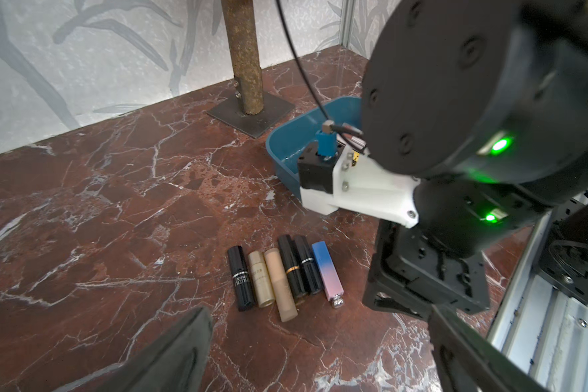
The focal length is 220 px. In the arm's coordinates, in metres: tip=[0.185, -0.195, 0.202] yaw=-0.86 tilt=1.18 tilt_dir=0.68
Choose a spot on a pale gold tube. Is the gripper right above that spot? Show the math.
Pale gold tube: pixel (285, 301)
Going straight down, the gripper lands at: (302, 365)
Offset right in the picture ≈ -0.023 m
Offset up in the picture ≈ 0.056 m
Picture right, in the arm's axes = (cos(yaw), sin(yaw)) = (cos(-0.86), sin(-0.86)) = (0.652, -0.758)
Picture up, in the arm's axes = (-sin(yaw), cos(yaw)) = (0.758, 0.652)
Move = offset right × picture right + offset up × picture up = -0.023 × (0.652, -0.758) + 0.056 × (0.758, 0.652) = (0.027, 0.054) m
Goal = tip + move = (0.185, -0.195) + (0.027, 0.054) = (0.212, -0.141) m
Length of the move = √(0.027² + 0.054²) = 0.060 m
Lined up (within 0.02 m)? 0.060 ≥ 0.02, so no
